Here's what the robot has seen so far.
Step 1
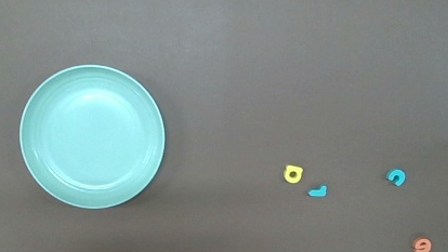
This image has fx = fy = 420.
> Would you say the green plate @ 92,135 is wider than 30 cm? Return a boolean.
false
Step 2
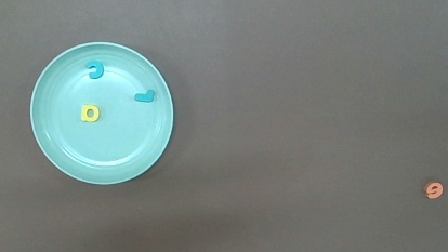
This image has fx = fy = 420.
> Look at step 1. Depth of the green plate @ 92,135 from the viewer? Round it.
59 cm
